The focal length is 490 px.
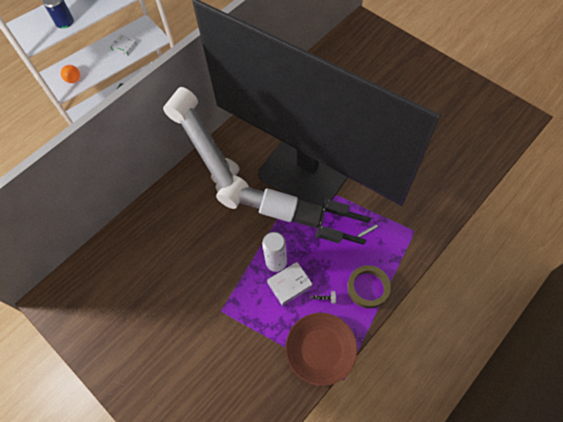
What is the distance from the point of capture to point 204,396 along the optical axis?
1.098 metres

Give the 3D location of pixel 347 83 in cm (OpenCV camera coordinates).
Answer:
(12.8, -24.5, 93.6)

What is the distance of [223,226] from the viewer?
1.285 meters

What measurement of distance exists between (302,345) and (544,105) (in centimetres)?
185.8

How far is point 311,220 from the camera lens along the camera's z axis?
3.585 ft

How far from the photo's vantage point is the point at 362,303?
3.792ft

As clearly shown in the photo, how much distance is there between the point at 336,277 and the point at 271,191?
0.952 ft

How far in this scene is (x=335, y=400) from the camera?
5.729ft

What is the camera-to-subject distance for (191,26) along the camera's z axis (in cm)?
259.9

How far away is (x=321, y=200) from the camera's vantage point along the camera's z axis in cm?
129.8

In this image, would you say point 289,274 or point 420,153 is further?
point 289,274

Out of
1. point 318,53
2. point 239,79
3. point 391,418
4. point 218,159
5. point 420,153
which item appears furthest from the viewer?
point 391,418

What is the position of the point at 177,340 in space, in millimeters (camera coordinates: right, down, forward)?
(-248, 309, 1156)

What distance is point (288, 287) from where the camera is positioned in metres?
1.177

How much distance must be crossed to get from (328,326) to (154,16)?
2159 mm

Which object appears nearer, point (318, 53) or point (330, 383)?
point (330, 383)

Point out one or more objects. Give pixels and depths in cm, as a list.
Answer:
- box (289, 283): 118.1 cm
- monitor (313, 113): 108.4 cm
- plate (321, 349): 113.1 cm

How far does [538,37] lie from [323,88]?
2041 mm
